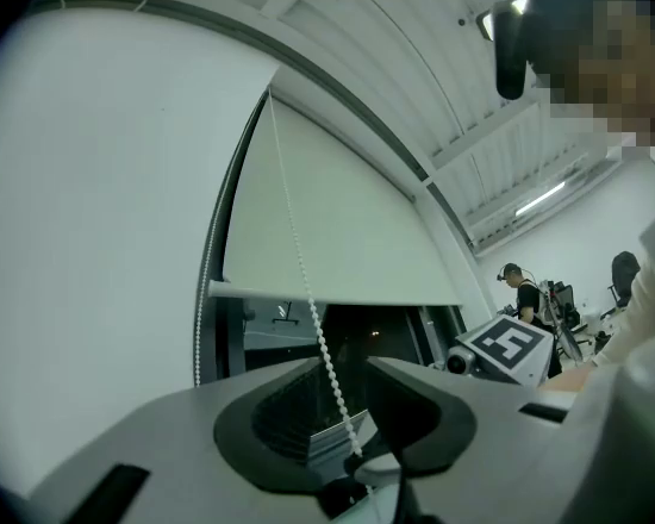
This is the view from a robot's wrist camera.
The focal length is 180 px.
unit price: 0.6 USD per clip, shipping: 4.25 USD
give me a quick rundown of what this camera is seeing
It's a fisheye view inside a white-walled room, with a dark-framed window mostly covered and the gripper's dark jaws at the bottom. A person in dark clothes and a cap is working in the background on the right, and someone closer is partly in view with their face pixelated. There's also a box-like object with a black-and-white square marker on it.
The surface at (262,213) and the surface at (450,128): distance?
67.7 inches.
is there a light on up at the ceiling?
Yes, there's a lit strip light up there on the right.
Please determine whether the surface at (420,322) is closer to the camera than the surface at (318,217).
No.
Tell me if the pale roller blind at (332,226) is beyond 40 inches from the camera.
No.
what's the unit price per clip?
The unit price is 0.6 USD per clip.
